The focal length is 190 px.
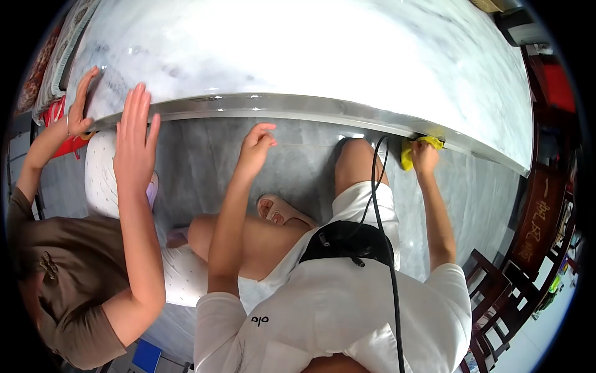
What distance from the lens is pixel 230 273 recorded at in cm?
35.0

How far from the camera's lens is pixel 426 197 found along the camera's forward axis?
393mm

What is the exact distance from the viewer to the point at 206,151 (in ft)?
2.129

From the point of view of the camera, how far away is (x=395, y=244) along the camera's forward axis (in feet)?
1.407

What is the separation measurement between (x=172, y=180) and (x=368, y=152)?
756 millimetres

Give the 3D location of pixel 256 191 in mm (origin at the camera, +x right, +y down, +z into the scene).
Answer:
(-152, -4, 698)

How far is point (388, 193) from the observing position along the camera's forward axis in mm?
486

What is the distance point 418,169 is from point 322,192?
363 millimetres

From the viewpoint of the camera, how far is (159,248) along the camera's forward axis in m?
0.269

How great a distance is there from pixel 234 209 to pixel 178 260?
10.11 inches

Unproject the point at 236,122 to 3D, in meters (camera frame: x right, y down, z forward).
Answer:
(-0.216, -0.249, 0.621)

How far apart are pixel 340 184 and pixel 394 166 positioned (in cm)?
29.2

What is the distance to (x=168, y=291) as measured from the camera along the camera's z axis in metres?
0.371

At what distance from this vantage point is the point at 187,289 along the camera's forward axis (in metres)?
0.372

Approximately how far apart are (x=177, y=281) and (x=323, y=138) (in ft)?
2.056

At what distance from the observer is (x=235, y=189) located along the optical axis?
32.1cm

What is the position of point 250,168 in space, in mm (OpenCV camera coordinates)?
(-82, -42, 324)
